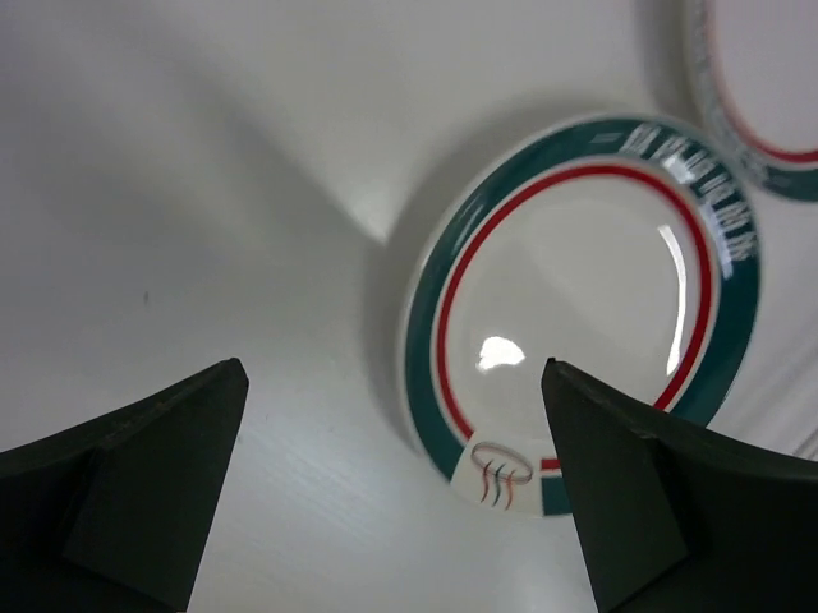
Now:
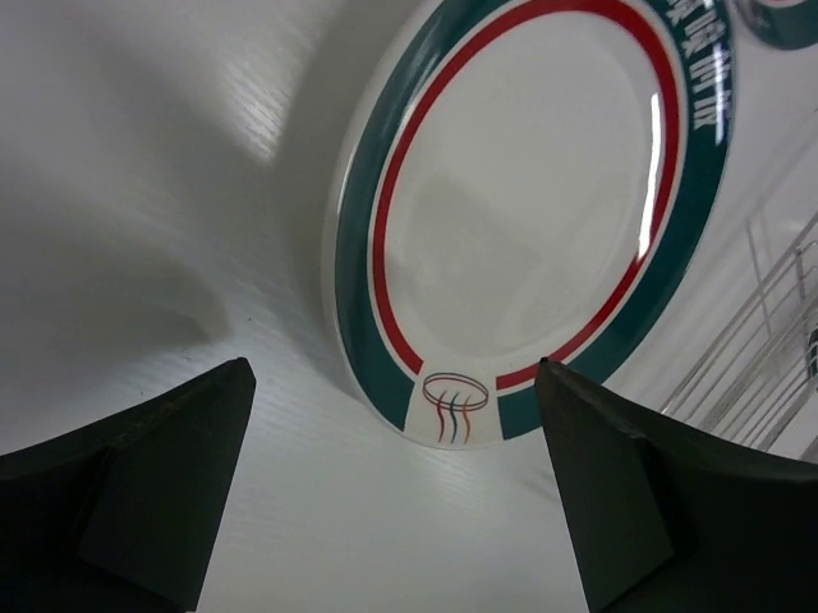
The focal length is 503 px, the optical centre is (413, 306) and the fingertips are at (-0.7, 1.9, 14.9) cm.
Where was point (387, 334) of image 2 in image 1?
[445, 400]
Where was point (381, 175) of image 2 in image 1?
[449, 274]
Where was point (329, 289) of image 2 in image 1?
[400, 344]
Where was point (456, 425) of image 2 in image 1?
[500, 492]
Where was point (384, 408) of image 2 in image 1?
[436, 460]
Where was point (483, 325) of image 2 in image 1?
[531, 408]
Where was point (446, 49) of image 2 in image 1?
[502, 195]
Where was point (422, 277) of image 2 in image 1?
[478, 359]
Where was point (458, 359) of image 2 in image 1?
[507, 435]
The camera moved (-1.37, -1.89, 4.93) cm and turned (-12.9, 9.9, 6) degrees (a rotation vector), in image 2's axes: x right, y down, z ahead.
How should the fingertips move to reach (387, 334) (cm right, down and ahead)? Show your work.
Match in image 1: (445, 400)
Lens distortion: small
Corrected for the turn = (445, 400) rotated by (12.9, -9.9, -6) degrees = (361, 286)
Shift in y = 286 - 334 = -48 px
Pixels from centre = 286 - 306 = -20 px
Depth = (focal length · move down - pixels from centre · move ahead) / shift = (503 · (-1.89) - (-20) · 4.93) / (-48) = (-950.67 - (-98.6)) / (-48) = -852.07 / (-48) = 17.8 cm
Right of the camera = (x - centre x) · depth / focal length = (387 - 413) · 17.8 / 503 = -0.9 cm
Down from the camera = (y - centre y) · depth / focal length = (334 - 306) · 17.8 / 503 = 1.0 cm
From the fingertips = (right, down, depth) - fingertips = (-0.9, 1.0, 17.8) - (-0.7, 1.9, 14.9) = (-0.2, -0.9, 2.9) cm
Between the fingers? no
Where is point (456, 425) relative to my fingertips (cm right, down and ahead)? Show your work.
Match in image 1: (500, 492)
Lens distortion: small
Corrected for the turn = (500, 492) rotated by (12.9, -9.9, -6) degrees = (422, 364)
Shift in y = 364 - 425 = -61 px
Pixels from centre = 364 - 306 = 58 px
Depth = (focal length · move down - pixels from centre · move ahead) / shift = (503 · (-1.89) - 58 · 4.93) / (-61) = (-950.67 - 285.94) / (-61) = -1236.61 / (-61) = 20.3 cm
Right of the camera = (x - centre x) · depth / focal length = (456 - 413) · 20.3 / 503 = 1.7 cm
Down from the camera = (y - centre y) · depth / focal length = (425 - 306) · 20.3 / 503 = 4.8 cm
From the fingertips = (right, down, depth) - fingertips = (1.7, 4.8, 20.3) - (-0.7, 1.9, 14.9) = (2.4, 2.9, 5.4) cm
Between the fingers? no
